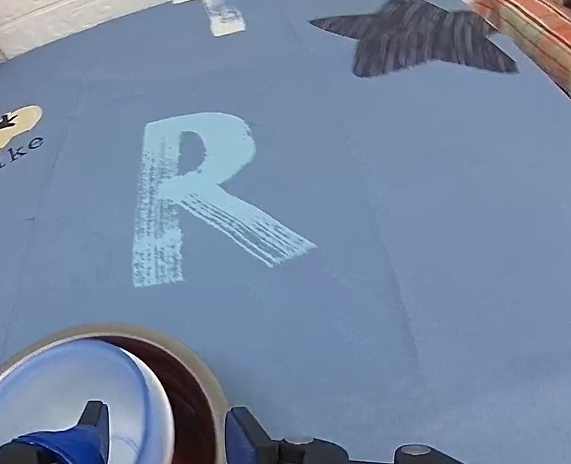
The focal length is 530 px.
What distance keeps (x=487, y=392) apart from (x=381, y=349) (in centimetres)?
5.9

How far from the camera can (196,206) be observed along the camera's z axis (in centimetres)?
37.4

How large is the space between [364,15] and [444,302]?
40.1cm

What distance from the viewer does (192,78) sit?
527 mm

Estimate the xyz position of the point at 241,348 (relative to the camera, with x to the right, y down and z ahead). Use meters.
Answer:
(-0.023, 0.062, 0.281)

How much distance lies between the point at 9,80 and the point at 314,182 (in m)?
0.552

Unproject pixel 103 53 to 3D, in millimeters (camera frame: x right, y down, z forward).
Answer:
(-230, -242, 650)

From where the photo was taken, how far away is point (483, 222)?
1.033 feet

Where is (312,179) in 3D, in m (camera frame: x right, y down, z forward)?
(0.019, -0.037, 0.372)

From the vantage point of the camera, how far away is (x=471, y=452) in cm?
21.8

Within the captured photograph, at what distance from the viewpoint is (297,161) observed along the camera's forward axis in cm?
39.0

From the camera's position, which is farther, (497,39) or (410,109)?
(497,39)

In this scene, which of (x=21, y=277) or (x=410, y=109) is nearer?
(x=21, y=277)

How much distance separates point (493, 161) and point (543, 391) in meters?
0.173

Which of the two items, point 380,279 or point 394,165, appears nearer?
point 380,279

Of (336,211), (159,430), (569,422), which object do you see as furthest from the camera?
(336,211)

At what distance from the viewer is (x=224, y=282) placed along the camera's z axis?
1.041ft

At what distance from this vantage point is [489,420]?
22.7 centimetres

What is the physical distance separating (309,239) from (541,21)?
59.6 cm

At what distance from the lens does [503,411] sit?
23.0 cm

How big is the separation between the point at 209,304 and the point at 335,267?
0.077 m

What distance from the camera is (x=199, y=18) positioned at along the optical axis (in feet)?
2.174

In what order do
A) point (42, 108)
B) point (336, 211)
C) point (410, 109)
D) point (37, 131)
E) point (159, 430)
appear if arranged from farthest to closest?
point (42, 108)
point (37, 131)
point (410, 109)
point (336, 211)
point (159, 430)
